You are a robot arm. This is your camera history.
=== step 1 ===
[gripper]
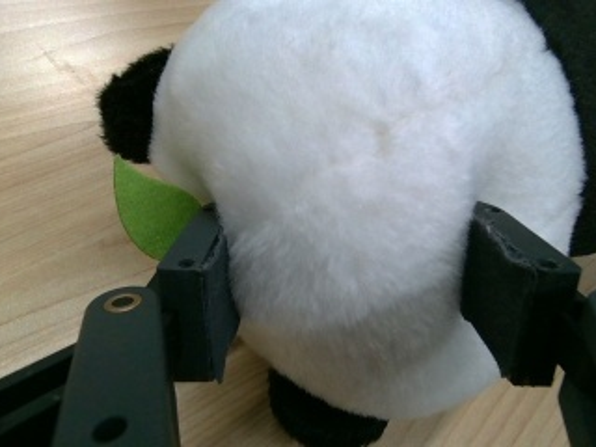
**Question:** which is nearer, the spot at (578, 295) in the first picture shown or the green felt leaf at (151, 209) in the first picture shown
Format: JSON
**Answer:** {"answer": "spot at (578, 295) in the first picture shown"}

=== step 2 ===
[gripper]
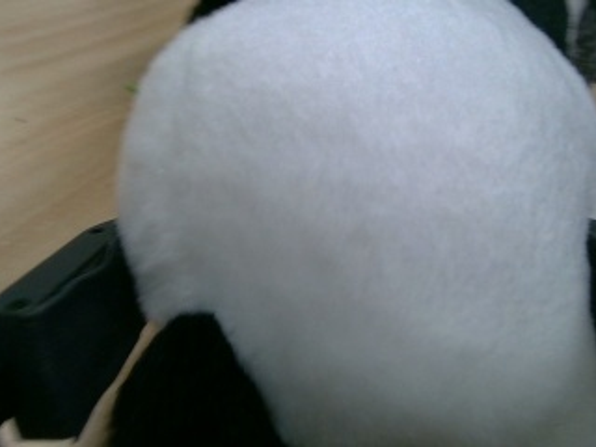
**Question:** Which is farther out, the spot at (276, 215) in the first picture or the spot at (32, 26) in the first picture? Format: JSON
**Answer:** {"answer": "spot at (32, 26) in the first picture"}

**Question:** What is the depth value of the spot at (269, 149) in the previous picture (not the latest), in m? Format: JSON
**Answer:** {"answer_m": 0.094}

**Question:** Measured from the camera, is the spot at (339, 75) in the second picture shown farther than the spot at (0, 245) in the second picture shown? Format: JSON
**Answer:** {"answer": false}

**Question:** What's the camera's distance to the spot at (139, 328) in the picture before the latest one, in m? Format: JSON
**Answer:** {"answer_m": 0.063}

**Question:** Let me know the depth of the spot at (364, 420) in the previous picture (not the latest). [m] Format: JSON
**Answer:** {"answer_m": 0.129}

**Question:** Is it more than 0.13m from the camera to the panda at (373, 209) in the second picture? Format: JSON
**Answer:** {"answer": false}

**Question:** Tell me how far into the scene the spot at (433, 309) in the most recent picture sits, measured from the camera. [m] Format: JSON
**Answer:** {"answer_m": 0.060}

